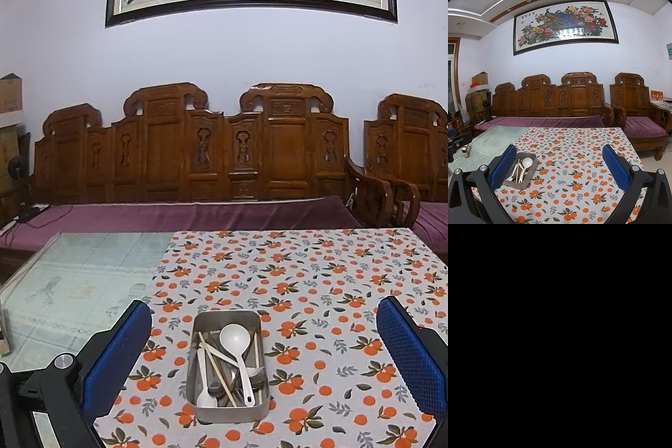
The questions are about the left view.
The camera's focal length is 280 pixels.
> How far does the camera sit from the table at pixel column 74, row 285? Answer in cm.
69.7 centimeters
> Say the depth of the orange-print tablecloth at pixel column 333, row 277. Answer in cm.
66.4 centimeters
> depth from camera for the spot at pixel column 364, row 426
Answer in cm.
29.9 centimeters
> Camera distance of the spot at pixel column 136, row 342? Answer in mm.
100 millimeters
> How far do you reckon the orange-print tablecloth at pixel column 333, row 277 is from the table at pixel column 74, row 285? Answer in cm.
70.4 centimeters
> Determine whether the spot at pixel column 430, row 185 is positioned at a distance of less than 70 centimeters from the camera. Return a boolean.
false
